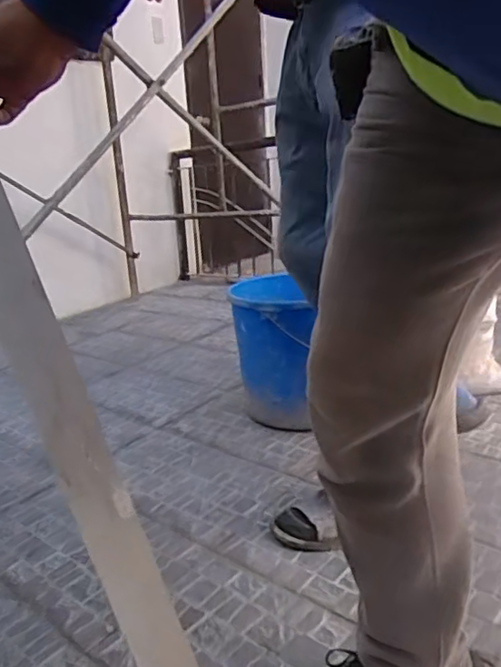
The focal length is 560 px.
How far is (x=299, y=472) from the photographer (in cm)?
129.8

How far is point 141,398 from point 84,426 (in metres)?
1.214

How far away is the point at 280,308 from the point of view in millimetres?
1383

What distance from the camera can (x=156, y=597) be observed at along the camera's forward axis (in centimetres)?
57.4

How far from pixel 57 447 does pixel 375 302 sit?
0.328 metres

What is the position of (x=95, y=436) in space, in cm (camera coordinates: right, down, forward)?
(-16.5, 11.0, 56.4)

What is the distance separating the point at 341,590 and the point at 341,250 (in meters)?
0.638

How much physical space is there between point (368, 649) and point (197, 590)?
0.371 m

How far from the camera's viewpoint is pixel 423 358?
516 millimetres

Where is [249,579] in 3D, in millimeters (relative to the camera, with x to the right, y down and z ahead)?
(-11, 434, 972)

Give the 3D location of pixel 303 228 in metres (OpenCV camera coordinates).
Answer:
(0.087, -0.195, 1.142)

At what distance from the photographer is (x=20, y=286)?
523 millimetres

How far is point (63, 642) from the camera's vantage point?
821 mm

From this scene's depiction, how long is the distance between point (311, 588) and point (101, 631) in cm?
35.4

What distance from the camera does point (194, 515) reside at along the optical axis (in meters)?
1.150

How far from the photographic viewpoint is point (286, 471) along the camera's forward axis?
4.291 feet

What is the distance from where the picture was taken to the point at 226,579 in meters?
0.971

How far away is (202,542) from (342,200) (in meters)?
0.761
